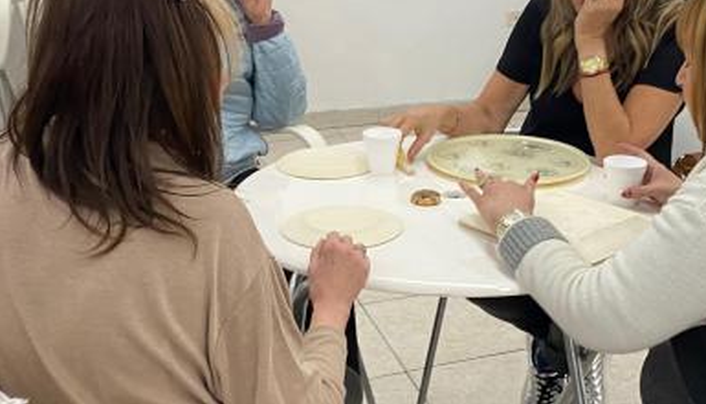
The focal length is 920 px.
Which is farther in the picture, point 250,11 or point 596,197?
point 250,11

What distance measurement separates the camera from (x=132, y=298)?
0.97 metres

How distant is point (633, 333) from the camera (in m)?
1.13

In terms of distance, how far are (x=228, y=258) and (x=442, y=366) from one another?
1591mm

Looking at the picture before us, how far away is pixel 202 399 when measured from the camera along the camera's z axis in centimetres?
105

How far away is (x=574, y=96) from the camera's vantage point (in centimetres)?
199

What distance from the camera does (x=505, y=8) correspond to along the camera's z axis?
14.4 ft

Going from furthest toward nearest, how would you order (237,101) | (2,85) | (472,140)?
(2,85) > (237,101) > (472,140)

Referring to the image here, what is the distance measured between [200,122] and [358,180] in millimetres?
669

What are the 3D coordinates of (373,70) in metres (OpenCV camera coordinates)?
(0.10, -0.61, 4.32)

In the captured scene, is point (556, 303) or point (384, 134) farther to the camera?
point (384, 134)

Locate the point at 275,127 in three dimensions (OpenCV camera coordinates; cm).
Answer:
(-19, -19, 238)

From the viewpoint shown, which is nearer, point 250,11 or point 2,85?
point 250,11

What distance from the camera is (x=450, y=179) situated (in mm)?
1672

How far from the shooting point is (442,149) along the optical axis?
1815 mm

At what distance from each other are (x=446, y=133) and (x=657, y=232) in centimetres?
95

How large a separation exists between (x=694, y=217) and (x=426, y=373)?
1.16m

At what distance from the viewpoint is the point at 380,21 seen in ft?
13.9

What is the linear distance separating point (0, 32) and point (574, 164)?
2270mm

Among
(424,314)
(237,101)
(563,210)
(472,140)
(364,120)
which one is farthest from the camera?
(364,120)

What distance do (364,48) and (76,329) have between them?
341cm

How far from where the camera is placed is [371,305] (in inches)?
111

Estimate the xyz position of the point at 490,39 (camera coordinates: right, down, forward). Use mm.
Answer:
(669, -789, 4426)
